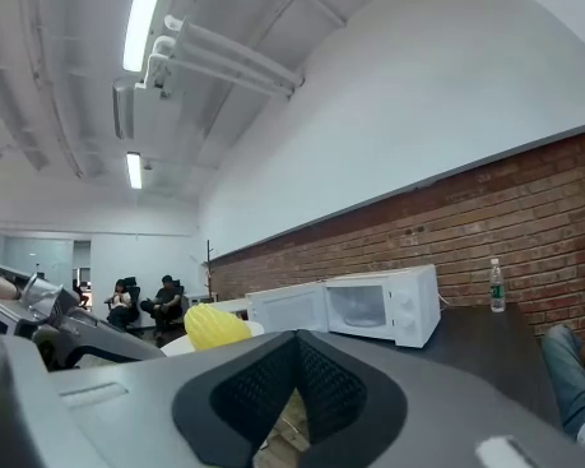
### Estimate the camera's range to point (376, 221). A rough figure will do.
1.16 metres

### Estimate the camera's range to point (367, 158). A rough figure will do.
1.07 metres

### Estimate the camera's range to point (470, 142). A rough figure will do.
0.62 metres

### Estimate the camera's range to point (214, 68). A rough figure will do.
1.42 metres

